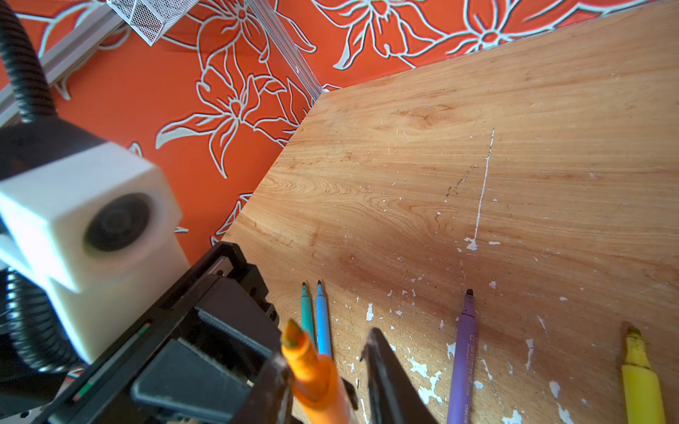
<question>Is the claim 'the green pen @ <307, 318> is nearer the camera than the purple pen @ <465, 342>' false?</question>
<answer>yes</answer>
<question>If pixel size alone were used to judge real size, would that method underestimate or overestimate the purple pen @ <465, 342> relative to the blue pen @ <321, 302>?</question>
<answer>overestimate</answer>
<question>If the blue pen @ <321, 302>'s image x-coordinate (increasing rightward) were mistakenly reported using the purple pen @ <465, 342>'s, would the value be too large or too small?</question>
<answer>too large</answer>
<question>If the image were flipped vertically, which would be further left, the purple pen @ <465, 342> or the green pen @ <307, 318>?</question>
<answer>the green pen</answer>
